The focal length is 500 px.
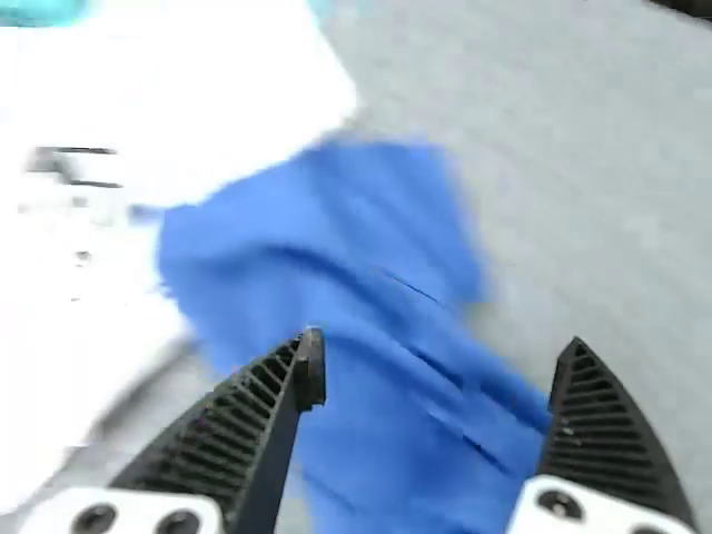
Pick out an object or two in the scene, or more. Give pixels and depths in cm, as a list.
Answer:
- blue shirt (367, 279): 25.2 cm
- white shirt (168, 100): 29.3 cm

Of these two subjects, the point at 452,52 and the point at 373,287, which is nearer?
the point at 373,287

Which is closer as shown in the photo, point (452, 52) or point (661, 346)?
point (661, 346)

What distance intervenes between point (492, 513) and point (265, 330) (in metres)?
0.140

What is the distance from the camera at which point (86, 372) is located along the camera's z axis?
246mm

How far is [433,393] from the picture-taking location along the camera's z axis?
24.8 centimetres

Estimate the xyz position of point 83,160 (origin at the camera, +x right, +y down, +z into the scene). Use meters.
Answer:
(-0.142, -0.055, 0.279)

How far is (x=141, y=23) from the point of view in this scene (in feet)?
1.025

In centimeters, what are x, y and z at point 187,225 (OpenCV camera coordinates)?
(-7.8, -1.8, 25.6)

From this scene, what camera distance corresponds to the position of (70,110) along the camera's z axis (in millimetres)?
291

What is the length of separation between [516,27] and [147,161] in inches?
10.51

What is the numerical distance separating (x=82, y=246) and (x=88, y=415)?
8.5 centimetres

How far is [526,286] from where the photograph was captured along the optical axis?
0.295 m

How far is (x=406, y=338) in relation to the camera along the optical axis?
0.254 m

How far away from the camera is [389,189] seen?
11.36 inches

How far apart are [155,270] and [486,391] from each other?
0.572ft

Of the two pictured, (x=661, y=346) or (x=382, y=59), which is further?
(x=382, y=59)

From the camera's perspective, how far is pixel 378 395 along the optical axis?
0.252 metres
